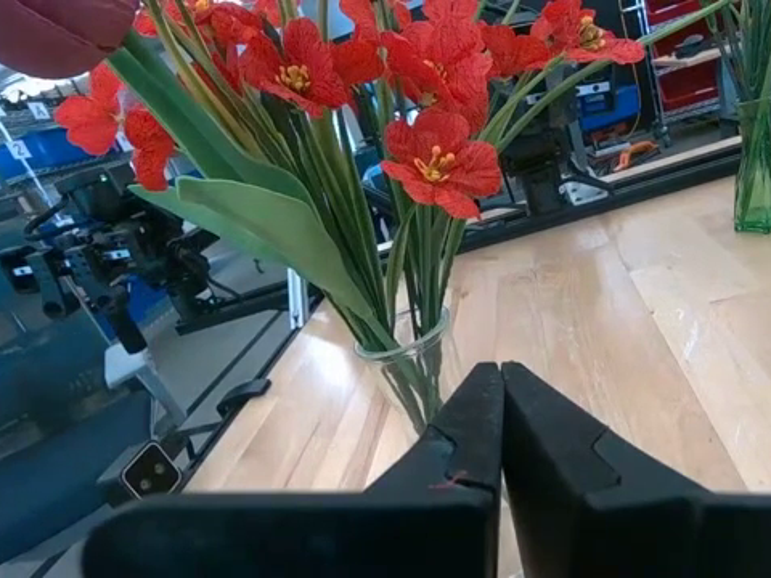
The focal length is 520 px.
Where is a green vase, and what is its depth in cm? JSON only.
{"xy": [766, 206], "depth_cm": 50.4}
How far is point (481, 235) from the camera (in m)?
0.764
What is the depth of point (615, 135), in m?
3.656
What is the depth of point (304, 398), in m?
0.519
